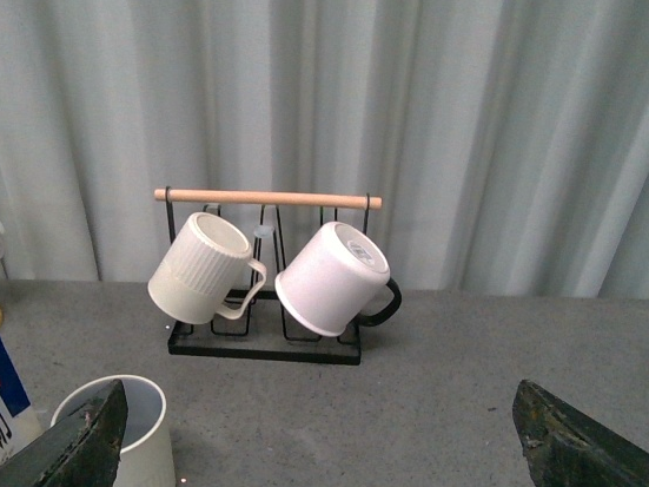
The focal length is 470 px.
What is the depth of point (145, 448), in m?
0.32
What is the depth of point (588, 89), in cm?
54.6
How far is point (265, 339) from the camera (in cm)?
57.2
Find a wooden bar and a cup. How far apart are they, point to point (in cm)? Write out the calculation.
Wooden bar: pixel (210, 197), depth ≈ 52.2 cm
Cup: pixel (207, 256), depth ≈ 46.4 cm
Difference across the image ≈ 6.9 cm
Depth difference = 52.2 - 46.4 = 5.8 cm
Straight-line distance = √(difference across the image² + depth difference²) = √(6.9² + 5.8²) = 9.0 cm
